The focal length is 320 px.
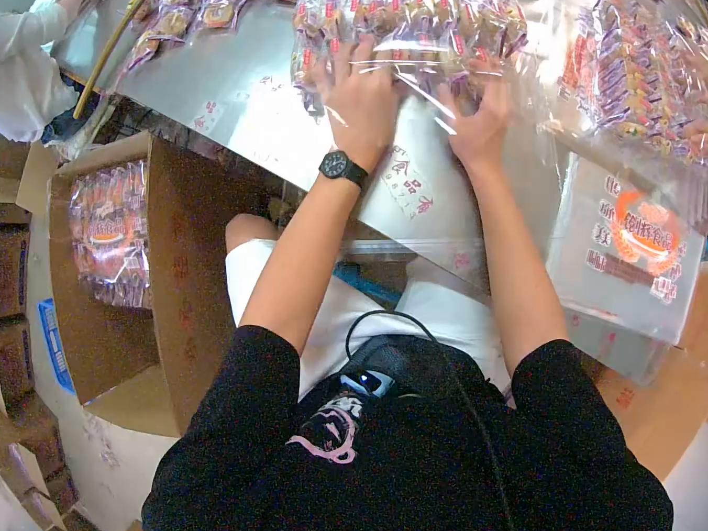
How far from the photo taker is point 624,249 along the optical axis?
375 mm

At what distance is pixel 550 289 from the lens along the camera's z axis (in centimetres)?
30.0

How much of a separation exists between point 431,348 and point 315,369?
182 millimetres

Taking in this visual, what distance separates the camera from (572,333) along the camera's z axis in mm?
412

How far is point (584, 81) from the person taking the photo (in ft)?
1.19

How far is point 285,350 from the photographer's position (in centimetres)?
31.7

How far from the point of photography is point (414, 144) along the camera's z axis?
15.85 inches

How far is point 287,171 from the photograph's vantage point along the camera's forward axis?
415 millimetres

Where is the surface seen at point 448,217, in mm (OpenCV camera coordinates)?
(123, -62, 404)

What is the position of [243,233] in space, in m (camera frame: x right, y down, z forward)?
(-0.200, -0.057, 0.559)

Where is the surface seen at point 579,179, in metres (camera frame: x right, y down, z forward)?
(0.329, -0.125, 0.376)

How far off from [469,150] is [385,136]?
105 millimetres

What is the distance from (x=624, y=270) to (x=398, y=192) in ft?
1.27

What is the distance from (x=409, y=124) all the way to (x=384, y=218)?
0.14 metres

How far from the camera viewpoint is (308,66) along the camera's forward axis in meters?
0.33

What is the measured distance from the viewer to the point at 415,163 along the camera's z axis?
40.5 centimetres
